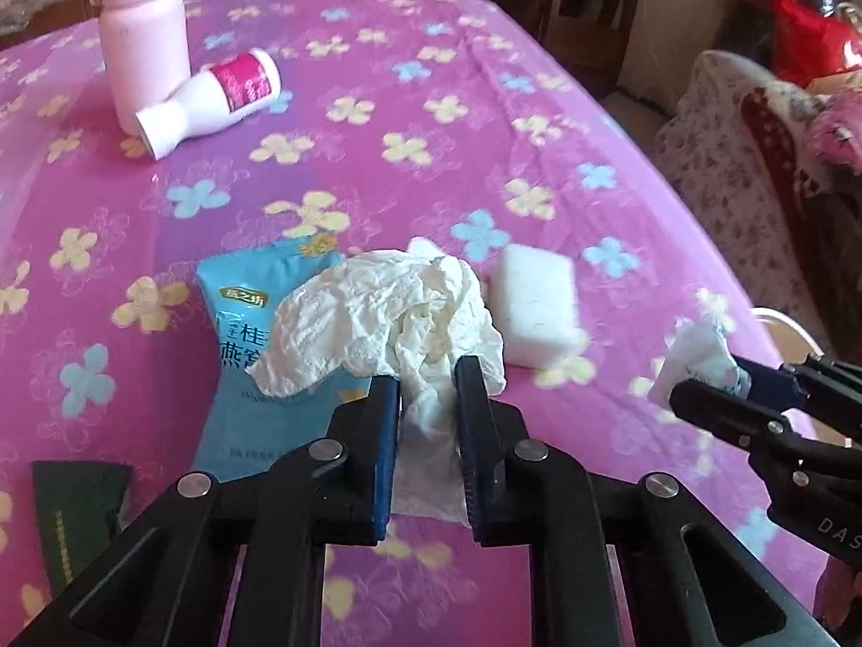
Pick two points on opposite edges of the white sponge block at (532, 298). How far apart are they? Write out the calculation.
True size ≈ 6.4 cm
Endpoints: (529, 247), (537, 368)
Size in the image = sqrt((537 - 529)^2 + (368 - 247)^2) = 121 px
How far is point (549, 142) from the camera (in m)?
0.356
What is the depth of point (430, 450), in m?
0.106
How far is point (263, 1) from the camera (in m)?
0.489
